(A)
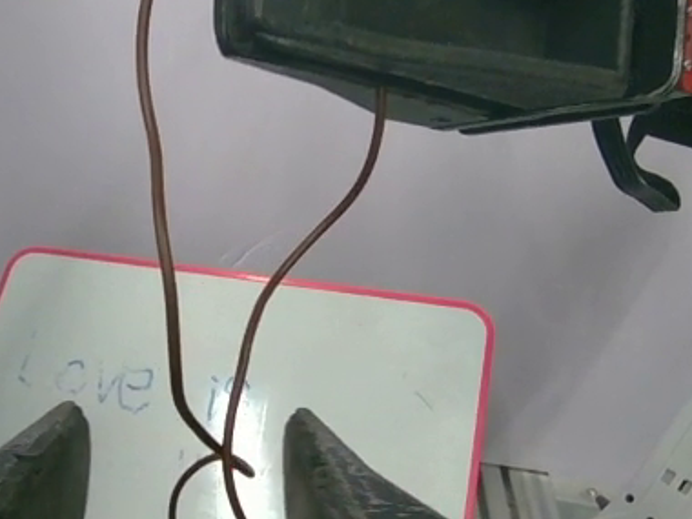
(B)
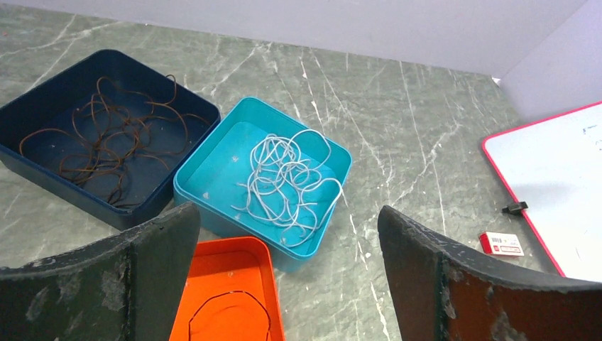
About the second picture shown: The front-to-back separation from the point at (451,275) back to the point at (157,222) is 3.2 centimeters.
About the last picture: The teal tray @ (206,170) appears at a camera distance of 41.7 centimeters.
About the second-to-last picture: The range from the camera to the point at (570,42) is 16.4 centimeters.
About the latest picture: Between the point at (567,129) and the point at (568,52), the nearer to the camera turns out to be the point at (567,129).
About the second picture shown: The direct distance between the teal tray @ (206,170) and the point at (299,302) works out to 20.9 centimeters.
